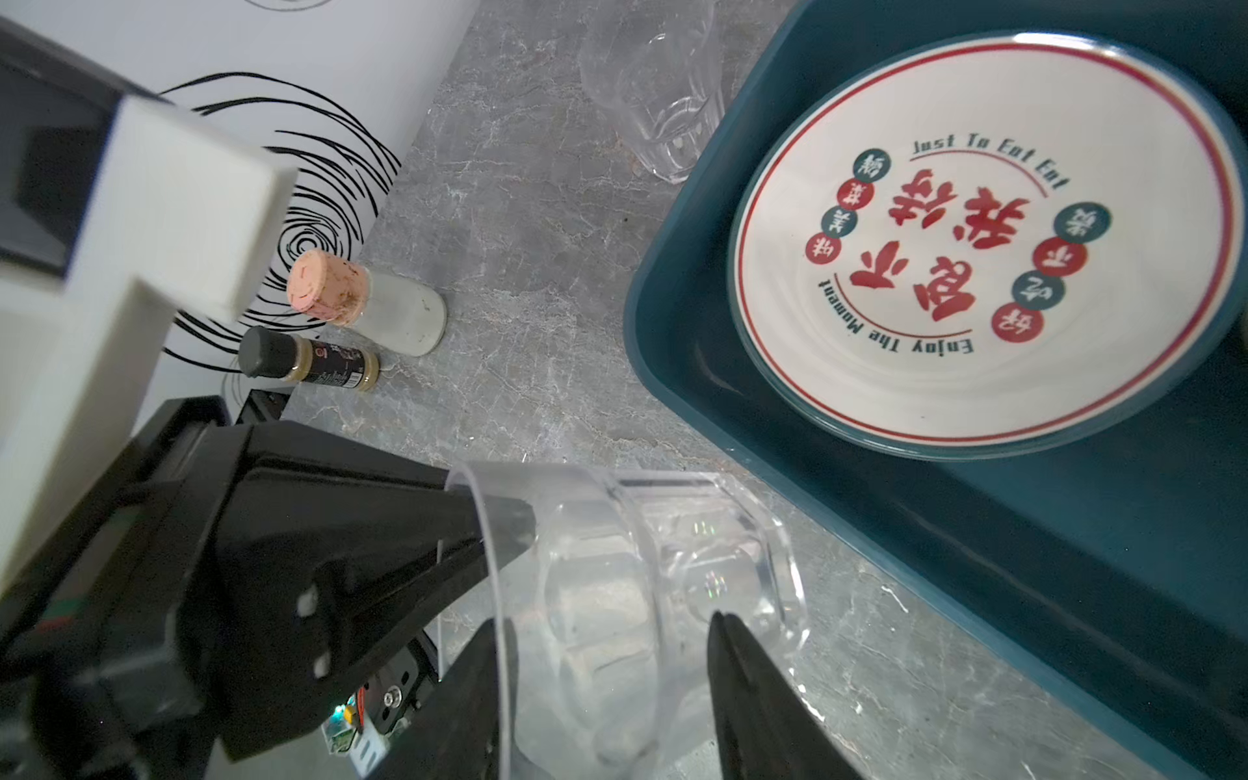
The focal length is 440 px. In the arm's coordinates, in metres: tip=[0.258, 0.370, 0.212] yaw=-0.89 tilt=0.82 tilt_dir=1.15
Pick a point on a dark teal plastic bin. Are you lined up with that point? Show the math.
Dark teal plastic bin: at (1076, 550)
Where the gripper would land if it went straight down: (747, 546)
Offset right in the image ~ 0.150 m
Offset up in the image ~ 0.003 m
Image right, in the arm's axes = (cos(yaw), sin(yaw)) = (cos(-0.89), sin(-0.89)) = (0.629, -0.777)
Image up, in the arm's axes = (-sin(yaw), cos(yaw)) = (0.777, 0.629)
Move = offset right * image right + offset up * image up = 0.150 * (0.629, -0.777) + 0.003 * (0.777, 0.629) = (0.097, -0.115) m
Goal = tip + move = (0.258, 0.370) + (0.097, -0.115) = (0.355, 0.255) m
Length of the move = sqrt(0.097**2 + (-0.115)**2) = 0.150 m
Lined up (within 0.02 m)? 0.150 >= 0.02, so no
